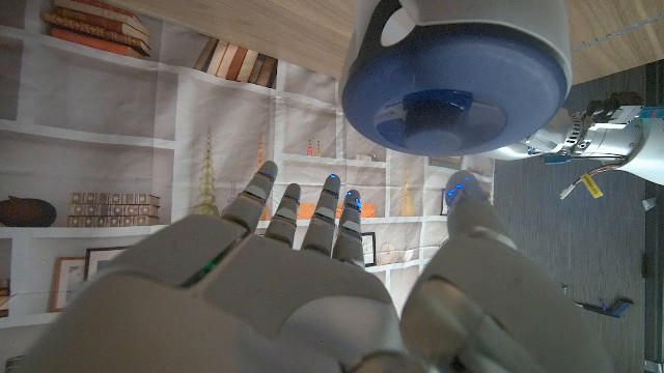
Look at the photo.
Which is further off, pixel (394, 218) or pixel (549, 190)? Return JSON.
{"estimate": "pixel (549, 190)"}
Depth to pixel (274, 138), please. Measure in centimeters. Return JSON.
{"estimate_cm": 59.5}
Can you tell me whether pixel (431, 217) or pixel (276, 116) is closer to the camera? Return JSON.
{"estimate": "pixel (276, 116)"}
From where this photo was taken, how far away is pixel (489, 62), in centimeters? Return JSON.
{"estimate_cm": 11.1}
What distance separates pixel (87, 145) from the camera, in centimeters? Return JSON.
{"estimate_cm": 43.7}
